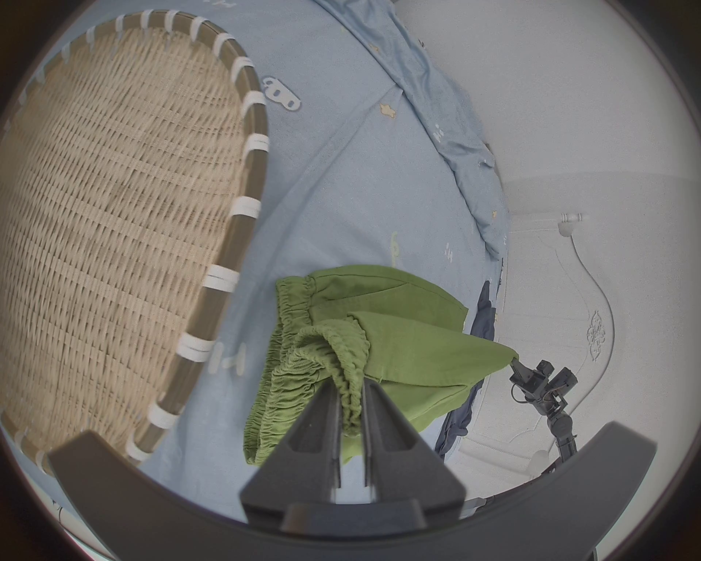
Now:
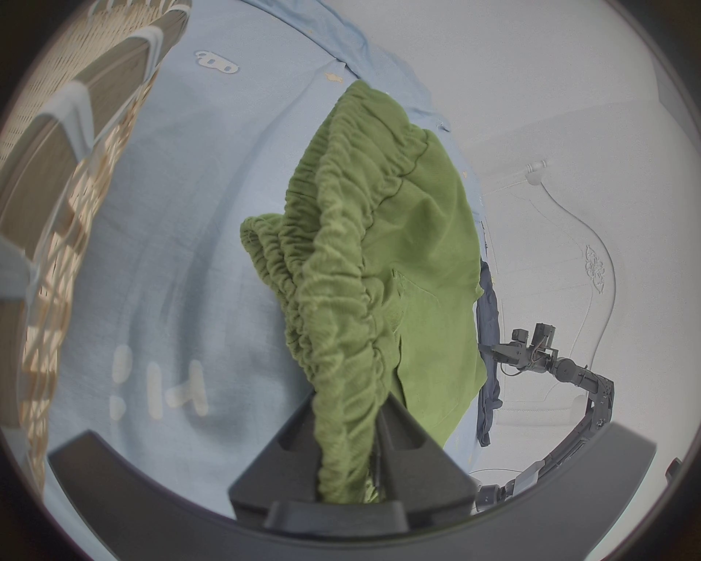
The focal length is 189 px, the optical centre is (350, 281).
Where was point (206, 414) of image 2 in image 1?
[241, 374]
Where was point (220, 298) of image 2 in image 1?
[265, 310]
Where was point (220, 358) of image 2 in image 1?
[258, 344]
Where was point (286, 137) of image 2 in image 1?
[328, 190]
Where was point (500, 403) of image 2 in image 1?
[465, 432]
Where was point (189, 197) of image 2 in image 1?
[254, 242]
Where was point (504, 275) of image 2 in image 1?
[509, 315]
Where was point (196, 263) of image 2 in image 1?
[255, 287]
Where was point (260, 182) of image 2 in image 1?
[302, 232]
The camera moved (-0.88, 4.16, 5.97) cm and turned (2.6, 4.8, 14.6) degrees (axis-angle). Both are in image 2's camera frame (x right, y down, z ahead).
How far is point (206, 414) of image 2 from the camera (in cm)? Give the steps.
Match in image 1: (241, 374)
Lens distortion: too large to triangulate
Depth by eye ~ 6.5 cm
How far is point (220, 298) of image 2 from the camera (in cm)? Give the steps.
Match in image 1: (265, 310)
Lens distortion: too large to triangulate
Depth by eye ~ 8.4 cm
